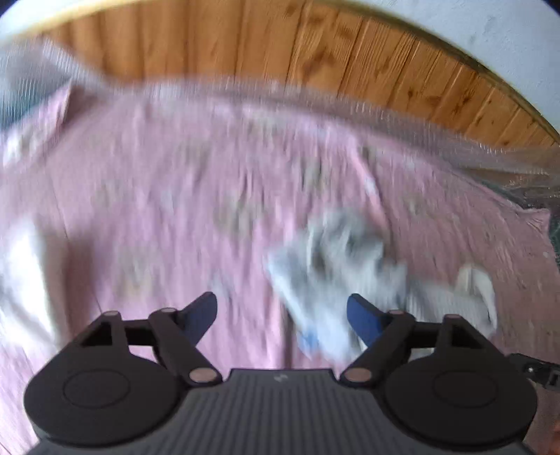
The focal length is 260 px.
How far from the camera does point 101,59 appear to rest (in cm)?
30.6

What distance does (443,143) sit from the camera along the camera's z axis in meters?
0.398

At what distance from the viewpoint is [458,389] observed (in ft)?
0.152

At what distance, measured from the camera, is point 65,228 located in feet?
0.741

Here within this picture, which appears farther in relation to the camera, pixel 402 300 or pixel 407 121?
pixel 407 121

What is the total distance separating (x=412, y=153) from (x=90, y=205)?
0.487 meters

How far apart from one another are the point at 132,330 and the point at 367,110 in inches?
17.26

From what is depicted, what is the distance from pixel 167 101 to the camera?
1.197ft

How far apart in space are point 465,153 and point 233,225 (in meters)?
0.458

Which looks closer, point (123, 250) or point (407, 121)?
point (123, 250)

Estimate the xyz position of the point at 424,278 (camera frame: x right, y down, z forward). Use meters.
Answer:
(0.168, 0.046, 0.273)

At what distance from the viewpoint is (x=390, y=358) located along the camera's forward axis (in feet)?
0.217

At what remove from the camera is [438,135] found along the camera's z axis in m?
0.392

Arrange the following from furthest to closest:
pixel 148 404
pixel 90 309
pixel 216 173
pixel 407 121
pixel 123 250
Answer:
pixel 407 121, pixel 216 173, pixel 123 250, pixel 90 309, pixel 148 404

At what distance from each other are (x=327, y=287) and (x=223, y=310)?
0.101 m

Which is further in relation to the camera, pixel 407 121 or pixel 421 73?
pixel 407 121

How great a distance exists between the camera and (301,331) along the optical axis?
22.1cm

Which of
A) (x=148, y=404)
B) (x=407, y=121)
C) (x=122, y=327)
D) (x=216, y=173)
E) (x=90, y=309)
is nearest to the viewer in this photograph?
(x=148, y=404)

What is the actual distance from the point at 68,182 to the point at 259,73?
33.3cm

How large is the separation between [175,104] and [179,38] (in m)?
0.117

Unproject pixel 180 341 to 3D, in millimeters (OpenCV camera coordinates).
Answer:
(-33, 33, 75)

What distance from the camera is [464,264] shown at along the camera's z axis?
29.6 centimetres

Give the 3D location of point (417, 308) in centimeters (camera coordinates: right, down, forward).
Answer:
(14.7, 7.5, 25.1)
